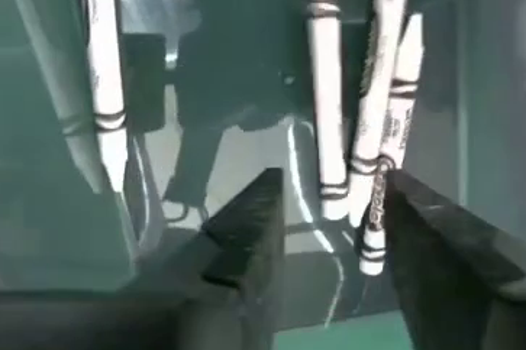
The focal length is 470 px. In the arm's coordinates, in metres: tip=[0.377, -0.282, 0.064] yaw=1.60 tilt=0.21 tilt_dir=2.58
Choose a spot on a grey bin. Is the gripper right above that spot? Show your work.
Grey bin: pixel (13, 148)
Spot straight below the gripper: (312, 141)
Error right in the image ≈ -0.099 m
Error up in the image ≈ -0.002 m
Image right, in the arm's axes = (cos(yaw), sin(yaw)) = (cos(1.60), sin(1.60)) = (-0.029, 1.000)
Image up, in the arm's axes = (-sin(yaw), cos(yaw)) = (-1.000, -0.029)
Move = error right * image right + error up * image up = -0.099 * (-0.029, 1.000) + (-0.002) * (-1.000, -0.029) = (0.005, -0.099) m
Target = tip + move = (0.377, -0.282) + (0.005, -0.099) = (0.382, -0.381) m
Distance to move = sqrt(0.005^2 + (-0.099)^2) = 0.099 m
Lined up (within 0.02 m)? 0.099 >= 0.02, so no
